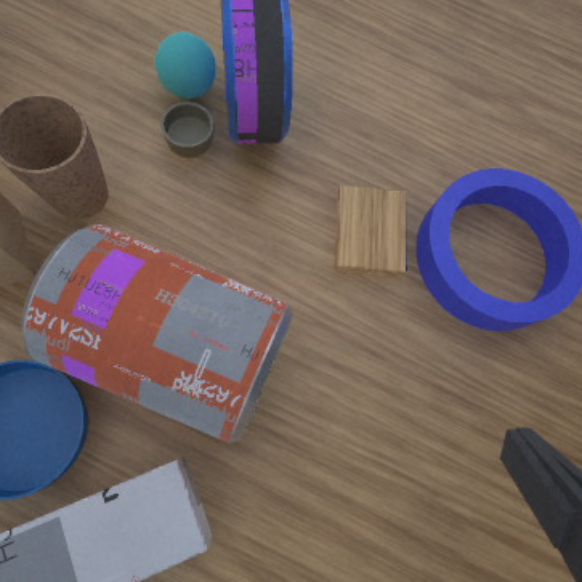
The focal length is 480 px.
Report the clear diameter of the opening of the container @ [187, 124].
approximately 29 mm
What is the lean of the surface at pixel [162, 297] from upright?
approximately 77°
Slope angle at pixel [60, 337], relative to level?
approximately 41°
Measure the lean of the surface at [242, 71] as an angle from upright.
approximately 46°
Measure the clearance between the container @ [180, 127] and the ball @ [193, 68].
approximately 5 mm
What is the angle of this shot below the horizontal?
approximately 72°
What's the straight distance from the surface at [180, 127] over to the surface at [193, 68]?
approximately 37 mm
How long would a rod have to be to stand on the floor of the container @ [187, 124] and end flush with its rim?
approximately 11 mm
